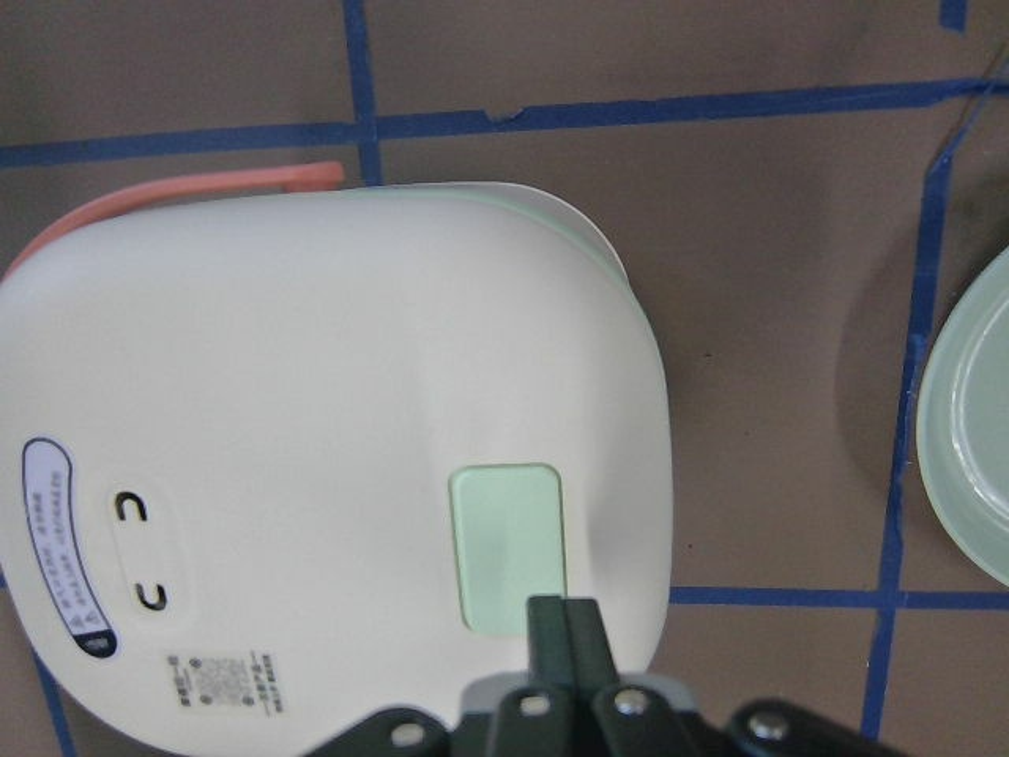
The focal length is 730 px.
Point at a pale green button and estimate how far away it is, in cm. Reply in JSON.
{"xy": [506, 505], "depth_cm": 16.8}
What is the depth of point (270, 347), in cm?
16.2
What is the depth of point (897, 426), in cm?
33.7
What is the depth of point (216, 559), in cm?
17.8
